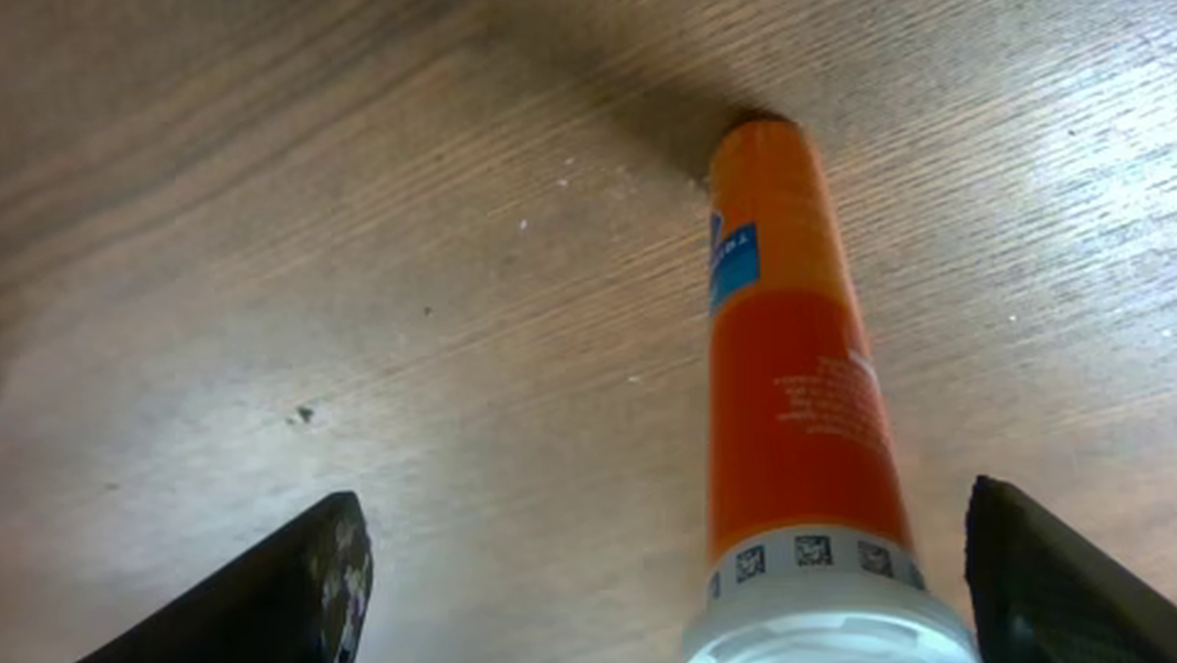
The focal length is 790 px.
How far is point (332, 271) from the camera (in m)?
0.225
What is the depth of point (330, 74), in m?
0.194
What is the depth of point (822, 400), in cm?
11.6
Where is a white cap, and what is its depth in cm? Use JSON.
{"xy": [846, 630], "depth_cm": 8.8}
